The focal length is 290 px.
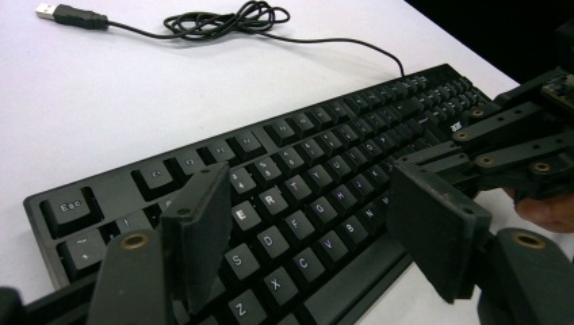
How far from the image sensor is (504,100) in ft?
0.61

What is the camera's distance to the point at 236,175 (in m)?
0.17

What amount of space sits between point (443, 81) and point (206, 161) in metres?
0.29

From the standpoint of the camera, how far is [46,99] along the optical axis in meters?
0.18

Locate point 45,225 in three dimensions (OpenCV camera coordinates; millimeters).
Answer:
(-102, 27, 123)

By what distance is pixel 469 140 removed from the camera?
0.18 meters

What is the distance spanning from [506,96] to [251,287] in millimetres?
194

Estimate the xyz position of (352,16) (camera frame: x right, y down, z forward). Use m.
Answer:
(0.093, -0.206, 0.413)

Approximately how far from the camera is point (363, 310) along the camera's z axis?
149 millimetres

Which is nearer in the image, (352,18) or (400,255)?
(400,255)

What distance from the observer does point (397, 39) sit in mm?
413

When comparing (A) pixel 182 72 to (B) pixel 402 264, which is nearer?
(B) pixel 402 264

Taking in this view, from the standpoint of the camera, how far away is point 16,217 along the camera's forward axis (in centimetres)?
13.8

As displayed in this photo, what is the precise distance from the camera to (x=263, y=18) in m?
0.33

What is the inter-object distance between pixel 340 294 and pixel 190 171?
10.0 cm

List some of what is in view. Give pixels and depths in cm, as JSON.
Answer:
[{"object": "USB plug", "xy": [68, 14], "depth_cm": 22.2}]

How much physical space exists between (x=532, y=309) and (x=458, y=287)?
0.081 feet

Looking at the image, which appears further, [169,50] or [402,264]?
[169,50]
